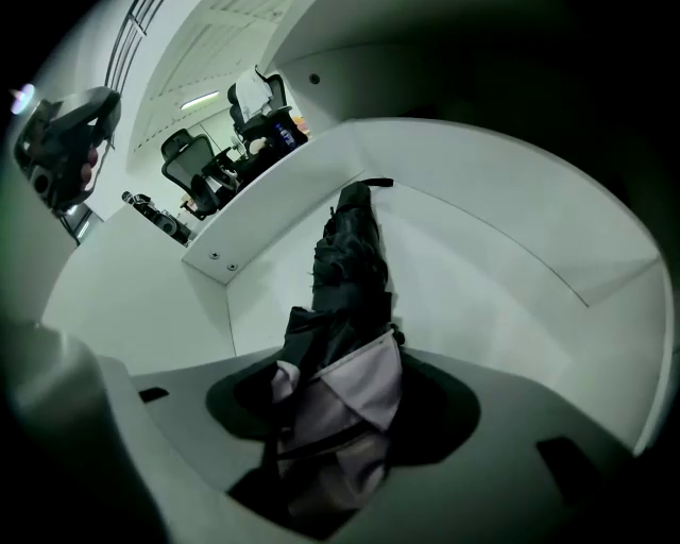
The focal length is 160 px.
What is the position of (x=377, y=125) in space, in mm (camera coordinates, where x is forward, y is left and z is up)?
(137, -40, 157)

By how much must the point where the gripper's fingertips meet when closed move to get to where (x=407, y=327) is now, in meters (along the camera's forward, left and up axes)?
(0.002, -0.056, 0.011)

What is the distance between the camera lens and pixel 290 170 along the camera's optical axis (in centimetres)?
17.8

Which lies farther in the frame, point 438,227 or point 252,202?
point 252,202

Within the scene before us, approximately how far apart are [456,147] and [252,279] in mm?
263

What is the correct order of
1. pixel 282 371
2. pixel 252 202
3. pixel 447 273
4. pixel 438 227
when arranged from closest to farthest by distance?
1. pixel 282 371
2. pixel 447 273
3. pixel 438 227
4. pixel 252 202

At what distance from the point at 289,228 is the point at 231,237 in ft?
0.27

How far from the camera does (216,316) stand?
0.17 metres

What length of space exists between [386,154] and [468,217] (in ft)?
0.38

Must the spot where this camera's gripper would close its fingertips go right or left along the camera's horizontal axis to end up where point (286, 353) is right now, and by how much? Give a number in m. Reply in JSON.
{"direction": "left", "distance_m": 0.024}

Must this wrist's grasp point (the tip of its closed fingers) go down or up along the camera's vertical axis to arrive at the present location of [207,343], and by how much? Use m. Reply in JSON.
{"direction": "down", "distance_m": 0.026}

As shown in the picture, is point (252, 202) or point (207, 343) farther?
point (252, 202)

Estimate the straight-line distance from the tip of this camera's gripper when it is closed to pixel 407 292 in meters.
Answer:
0.07

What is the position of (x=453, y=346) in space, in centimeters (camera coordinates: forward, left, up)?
(8.9, -7.6, -5.2)

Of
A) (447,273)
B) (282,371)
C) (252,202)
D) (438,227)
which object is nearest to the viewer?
(282,371)

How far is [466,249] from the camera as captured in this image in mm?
114

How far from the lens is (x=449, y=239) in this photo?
124mm

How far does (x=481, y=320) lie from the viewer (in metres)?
0.09

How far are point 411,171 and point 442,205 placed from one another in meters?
0.05

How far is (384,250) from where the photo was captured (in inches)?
5.75

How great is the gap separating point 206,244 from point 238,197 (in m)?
0.08

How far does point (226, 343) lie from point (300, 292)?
0.11 meters

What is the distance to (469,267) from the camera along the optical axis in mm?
108

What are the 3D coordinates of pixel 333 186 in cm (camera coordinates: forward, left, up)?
(21.9, 1.1, 12.3)

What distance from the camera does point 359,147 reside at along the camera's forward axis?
0.607ft

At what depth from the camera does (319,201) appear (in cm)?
22.3

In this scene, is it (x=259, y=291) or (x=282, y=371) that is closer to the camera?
(x=282, y=371)
